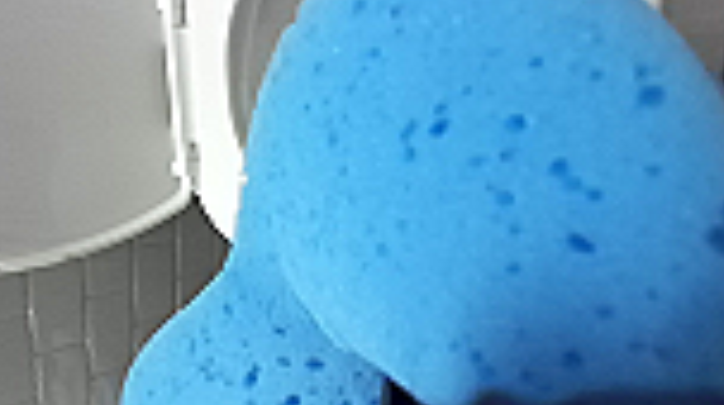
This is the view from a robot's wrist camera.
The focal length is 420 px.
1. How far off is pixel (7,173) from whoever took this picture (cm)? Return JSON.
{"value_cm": 40.4}
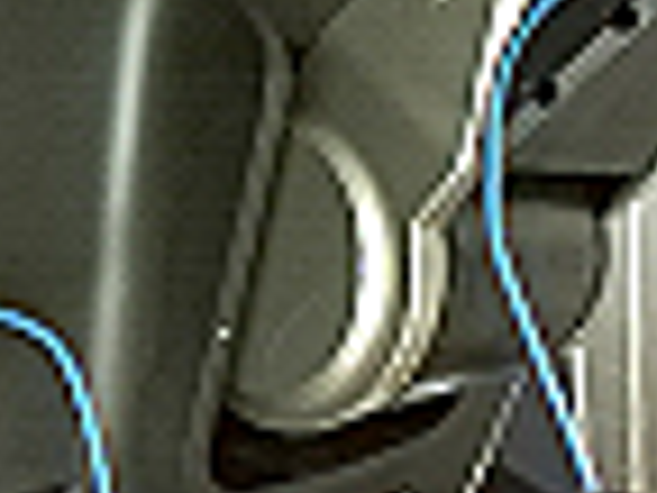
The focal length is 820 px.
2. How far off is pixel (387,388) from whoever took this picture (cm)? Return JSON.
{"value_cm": 29.6}
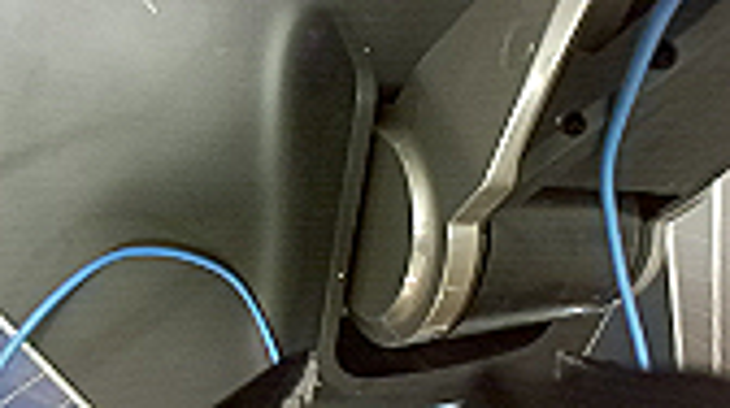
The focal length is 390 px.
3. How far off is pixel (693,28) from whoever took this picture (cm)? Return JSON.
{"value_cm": 13.1}
